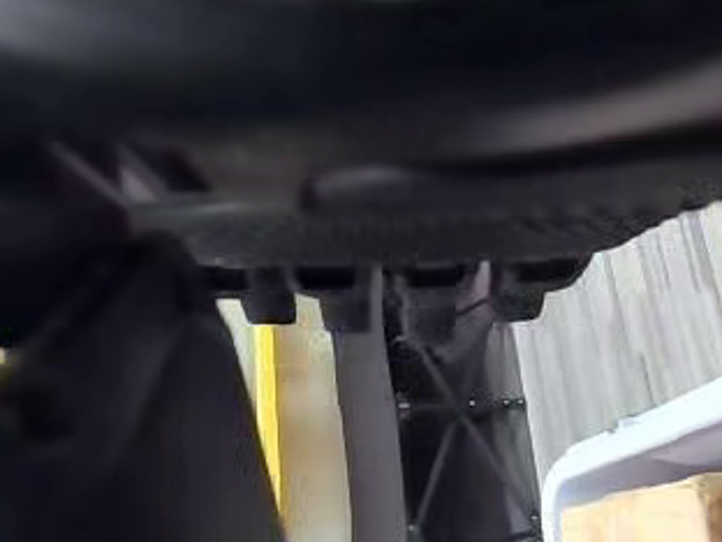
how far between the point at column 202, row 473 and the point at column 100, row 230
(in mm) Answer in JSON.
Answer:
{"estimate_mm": 23}
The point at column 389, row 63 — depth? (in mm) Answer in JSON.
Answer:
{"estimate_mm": 55}
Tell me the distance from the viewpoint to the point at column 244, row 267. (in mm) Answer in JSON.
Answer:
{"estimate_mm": 90}
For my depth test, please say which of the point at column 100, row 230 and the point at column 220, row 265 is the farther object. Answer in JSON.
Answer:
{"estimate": "point at column 220, row 265"}
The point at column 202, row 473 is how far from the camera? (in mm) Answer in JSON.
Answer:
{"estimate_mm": 61}
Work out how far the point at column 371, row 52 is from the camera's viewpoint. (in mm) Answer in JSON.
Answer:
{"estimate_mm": 55}
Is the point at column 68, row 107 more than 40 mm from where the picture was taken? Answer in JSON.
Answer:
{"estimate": true}
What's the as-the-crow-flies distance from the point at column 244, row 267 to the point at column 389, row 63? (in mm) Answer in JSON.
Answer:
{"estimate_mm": 41}
